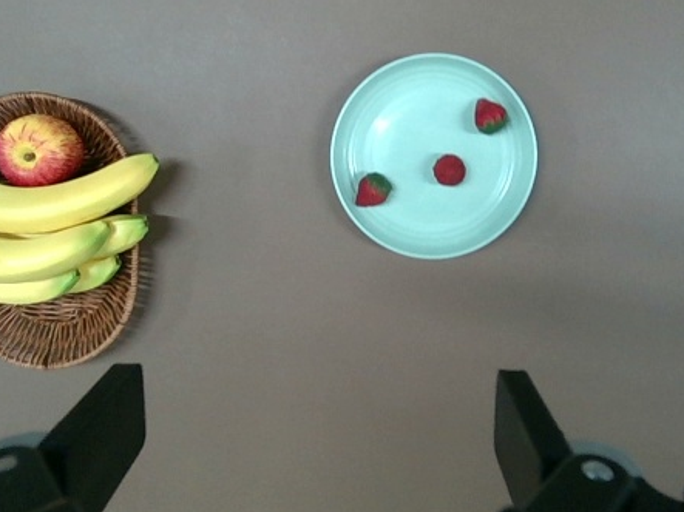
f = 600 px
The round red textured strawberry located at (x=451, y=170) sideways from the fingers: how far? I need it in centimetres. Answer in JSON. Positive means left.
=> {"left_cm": -10.0}
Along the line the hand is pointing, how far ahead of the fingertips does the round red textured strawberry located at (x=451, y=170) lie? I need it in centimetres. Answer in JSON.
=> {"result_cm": 42.1}
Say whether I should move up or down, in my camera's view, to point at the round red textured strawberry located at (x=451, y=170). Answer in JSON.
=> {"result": "up"}
